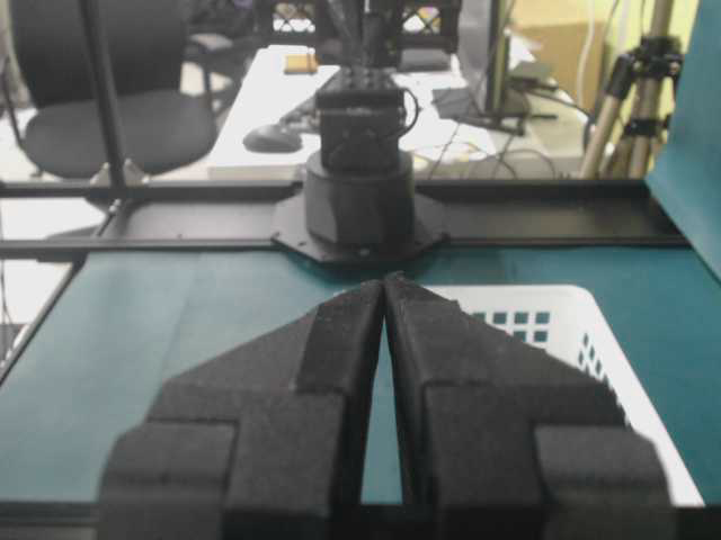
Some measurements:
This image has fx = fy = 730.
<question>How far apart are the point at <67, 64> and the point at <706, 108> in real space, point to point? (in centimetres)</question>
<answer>145.7 centimetres</answer>
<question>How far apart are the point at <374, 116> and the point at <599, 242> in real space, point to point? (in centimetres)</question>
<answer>26.5 centimetres</answer>
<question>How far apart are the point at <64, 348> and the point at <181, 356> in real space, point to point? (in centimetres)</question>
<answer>9.5 centimetres</answer>
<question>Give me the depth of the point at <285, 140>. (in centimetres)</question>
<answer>106.7 centimetres</answer>
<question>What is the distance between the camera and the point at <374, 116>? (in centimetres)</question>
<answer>62.2 centimetres</answer>
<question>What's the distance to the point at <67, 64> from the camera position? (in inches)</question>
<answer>66.2 inches</answer>
